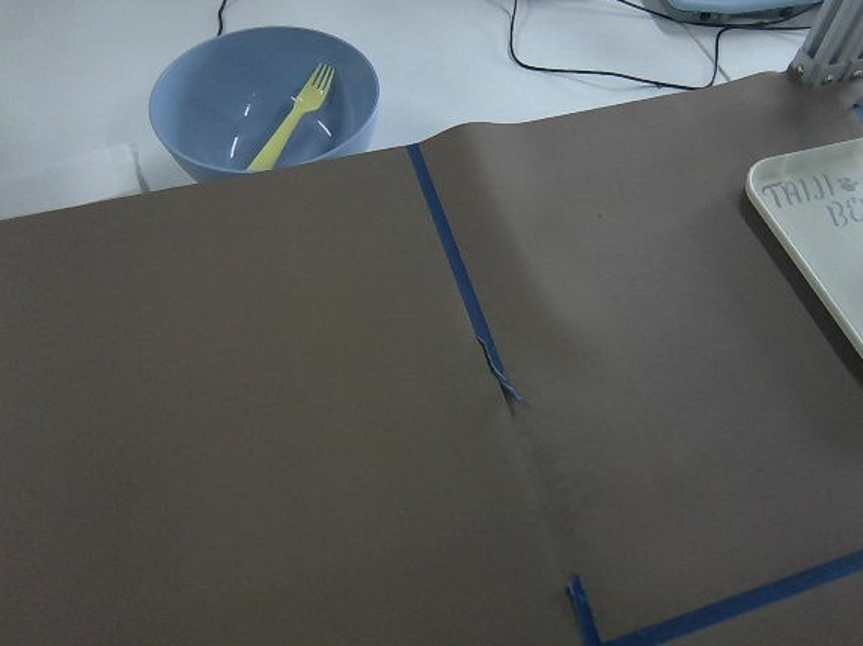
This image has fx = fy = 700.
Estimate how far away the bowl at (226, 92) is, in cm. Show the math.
Real size ≈ 19.3 cm
Edge pixels: (149, 117), (377, 80)
Apparent size = √((377 - 149)² + (117 - 80)²) = 231 px
Depth = focal length × real size / apparent size = 700 × 19.3 / 231 = 58.5 cm
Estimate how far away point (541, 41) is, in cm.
82.0
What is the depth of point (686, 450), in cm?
43.2
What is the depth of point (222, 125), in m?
0.65
